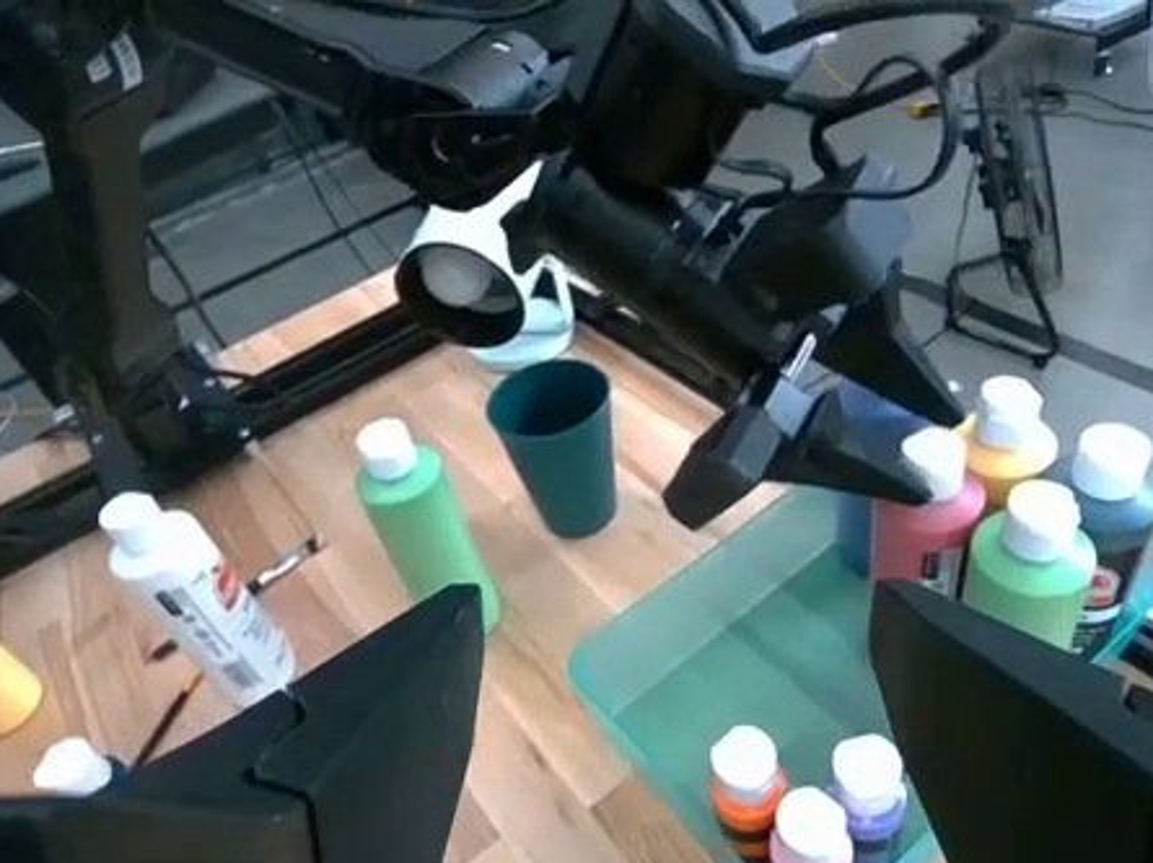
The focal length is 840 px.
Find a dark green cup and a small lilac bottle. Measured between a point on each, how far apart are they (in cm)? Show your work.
Dark green cup: at (547, 405), depth ≈ 58.5 cm
Small lilac bottle: at (869, 789), depth ≈ 33.2 cm
Offset across the image ≈ 22.5 cm
Depth offset = 58.5 - 33.2 = 25.3 cm
Distance = √(offset across the image² + depth offset²) = √(22.5² + 25.3²) = 33.9 cm
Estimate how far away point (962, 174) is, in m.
2.63
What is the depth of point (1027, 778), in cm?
7.3
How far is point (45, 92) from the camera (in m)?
0.42
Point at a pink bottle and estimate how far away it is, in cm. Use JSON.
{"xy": [921, 535], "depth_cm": 38.5}
